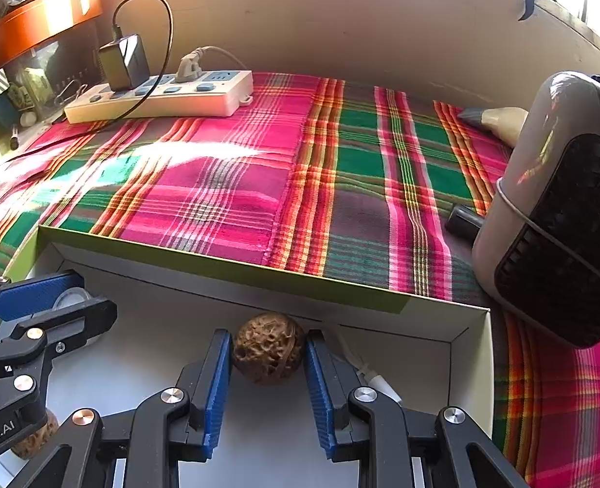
> Going by depth from the camera, is the point at <272, 5> the nearer one relative to the brown walnut @ <270, 354>?
(A) Yes
(B) No
(B) No
> the depth at the point at <233, 450>?
(A) 2.8 centimeters
(B) 18.7 centimeters
(C) 5.3 centimeters
(D) 9.9 centimeters
(D) 9.9 centimeters
> How far back from the lens is the point at <381, 434>?
(A) 3.1 centimeters
(B) 6.2 centimeters
(B) 6.2 centimeters
> Could you estimate how far the point at <9, 312> is from the camera?
(A) 15.1 centimeters
(B) 9.0 centimeters
(C) 5.3 centimeters
(B) 9.0 centimeters
> If I'm looking through this camera, how far away is the point at <83, 212>?
(A) 30.2 centimeters
(B) 18.4 centimeters
(B) 18.4 centimeters
> Which is at a greater distance from the camera, the point at <350, 201> or the point at <247, 421>?
(A) the point at <247, 421>
(B) the point at <350, 201>
(B) the point at <350, 201>
> Let me check the distance from the point at <381, 434> to the brown walnut @ <270, 354>.
(A) 23.9 centimeters
(B) 11.2 centimeters
(C) 5.2 centimeters
(D) 51.0 centimeters
(C) 5.2 centimeters
